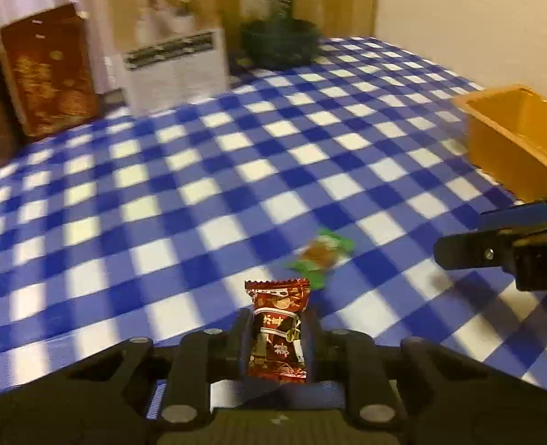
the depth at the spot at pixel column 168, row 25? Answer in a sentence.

I'd estimate 333 mm.

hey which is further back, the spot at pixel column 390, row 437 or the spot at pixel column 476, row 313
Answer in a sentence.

The spot at pixel column 476, row 313 lies farther out.

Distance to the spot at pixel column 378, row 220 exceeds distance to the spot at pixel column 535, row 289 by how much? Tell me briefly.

159 mm, approximately.

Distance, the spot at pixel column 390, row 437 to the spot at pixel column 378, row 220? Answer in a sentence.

They're about 223 mm apart.

